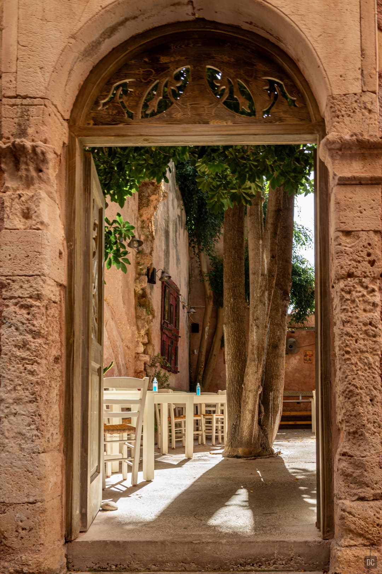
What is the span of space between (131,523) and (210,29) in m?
3.16

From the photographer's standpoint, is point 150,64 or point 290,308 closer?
point 150,64

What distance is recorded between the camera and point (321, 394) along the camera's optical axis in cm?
343

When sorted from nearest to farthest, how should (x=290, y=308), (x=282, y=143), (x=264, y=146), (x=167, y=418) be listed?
1. (x=282, y=143)
2. (x=264, y=146)
3. (x=167, y=418)
4. (x=290, y=308)

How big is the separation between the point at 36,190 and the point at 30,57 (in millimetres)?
796

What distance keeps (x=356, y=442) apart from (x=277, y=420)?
4.48 meters

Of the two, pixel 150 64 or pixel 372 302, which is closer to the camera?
pixel 372 302

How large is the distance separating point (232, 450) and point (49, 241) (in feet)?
15.8

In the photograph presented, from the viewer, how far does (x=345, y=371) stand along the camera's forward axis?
3182 mm

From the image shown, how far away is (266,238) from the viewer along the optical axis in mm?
7395

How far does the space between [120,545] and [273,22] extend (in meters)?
3.13

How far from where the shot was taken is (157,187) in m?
11.4

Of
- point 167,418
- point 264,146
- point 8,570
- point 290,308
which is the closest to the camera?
point 8,570

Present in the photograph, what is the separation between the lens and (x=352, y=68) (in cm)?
338

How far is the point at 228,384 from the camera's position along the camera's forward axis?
7559mm

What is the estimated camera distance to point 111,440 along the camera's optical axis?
18.9 feet

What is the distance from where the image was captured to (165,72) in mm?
3766

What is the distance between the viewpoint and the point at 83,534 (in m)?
3.48

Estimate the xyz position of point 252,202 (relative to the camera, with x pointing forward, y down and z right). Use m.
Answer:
(7.52, -1.07, 0.77)

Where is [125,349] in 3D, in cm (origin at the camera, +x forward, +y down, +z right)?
(1011, 105, -112)

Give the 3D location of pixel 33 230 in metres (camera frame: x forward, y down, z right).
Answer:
(3.25, -0.30, -0.85)

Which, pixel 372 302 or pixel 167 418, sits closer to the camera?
pixel 372 302

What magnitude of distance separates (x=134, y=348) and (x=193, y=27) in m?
7.51
